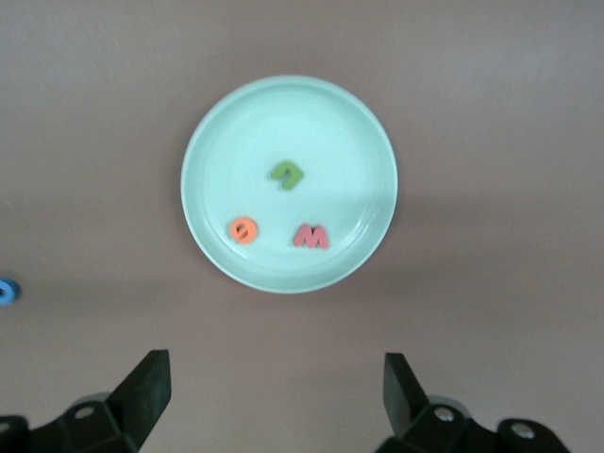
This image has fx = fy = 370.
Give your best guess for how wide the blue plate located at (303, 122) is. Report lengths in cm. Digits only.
19.7
